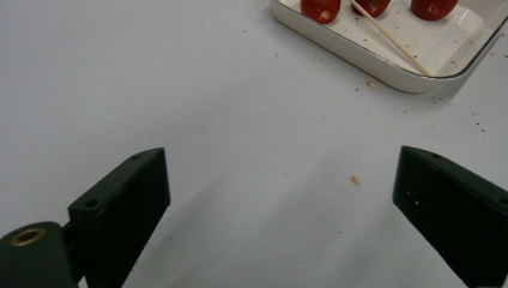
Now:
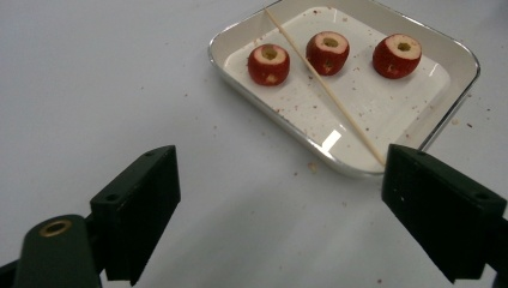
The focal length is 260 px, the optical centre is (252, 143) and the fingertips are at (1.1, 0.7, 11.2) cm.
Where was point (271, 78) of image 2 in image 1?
[324, 14]
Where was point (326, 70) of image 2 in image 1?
[372, 10]
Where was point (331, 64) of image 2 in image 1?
[377, 3]
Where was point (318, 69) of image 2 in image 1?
[365, 7]
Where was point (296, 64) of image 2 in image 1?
[343, 6]
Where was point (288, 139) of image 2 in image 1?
[344, 64]
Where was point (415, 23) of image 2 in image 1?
out of view
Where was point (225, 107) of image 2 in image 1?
[283, 40]
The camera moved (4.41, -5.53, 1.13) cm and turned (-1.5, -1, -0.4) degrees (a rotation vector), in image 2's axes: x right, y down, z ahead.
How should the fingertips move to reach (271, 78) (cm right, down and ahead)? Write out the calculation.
Same point in image 1: (324, 14)
Lens distortion: small
Without the rotation = (324, 14) rotated by (1.5, 1, 0.4) degrees = (331, 5)
Shift in y = 5 - 78 = -73 px
Pixels from centre = 5 - 143 = -138 px
Depth = (focal length × move down - pixels from centre × move ahead) / shift = (260 × (-5.53) - (-138) × 1.13) / (-73) = (-1437.8 - (-155.94)) / (-73) = -1281.86 / (-73) = 17.6 cm
Right of the camera = (x - centre x) × depth / focal length = (271 - 252) × 17.6 / 260 = 1.3 cm
Down from the camera = (y - centre y) × depth / focal length = (78 - 143) × 17.6 / 260 = -4.4 cm
From the fingertips = (right, down, depth) - fingertips = (1.3, -4.4, 17.6) - (1.1, 0.7, 11.2) = (0.2, -5.1, 6.4) cm
Would closing now pinch that exact spot? no
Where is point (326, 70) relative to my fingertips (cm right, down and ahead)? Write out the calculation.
Same point in image 1: (372, 10)
Lens distortion: small
Without the rotation = (372, 10) rotated by (1.5, 1, 0.4) degrees = (380, 1)
Shift in y = 1 - 70 = -69 px
Pixels from centre = 1 - 143 = -142 px
Depth = (focal length × move down - pixels from centre × move ahead) / shift = (260 × (-5.53) - (-142) × 1.13) / (-69) = (-1437.8 - (-160.46)) / (-69) = -1277.34 / (-69) = 18.5 cm
Right of the camera = (x - centre x) × depth / focal length = (326 - 252) × 18.5 / 260 = 5.3 cm
Down from the camera = (y - centre y) × depth / focal length = (70 - 143) × 18.5 / 260 = -5.2 cm
From the fingertips = (right, down, depth) - fingertips = (5.3, -5.2, 18.5) - (1.1, 0.7, 11.2) = (4.2, -5.9, 7.3) cm
Would closing now pinch that exact spot? no
